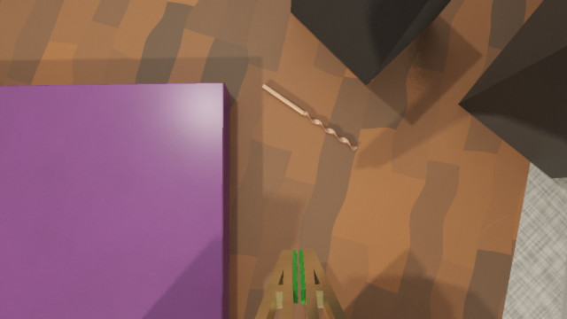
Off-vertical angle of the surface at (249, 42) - 90°
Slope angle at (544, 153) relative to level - 90°
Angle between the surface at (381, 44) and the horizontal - 90°
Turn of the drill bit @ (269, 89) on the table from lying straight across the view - 35°
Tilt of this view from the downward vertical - 7°
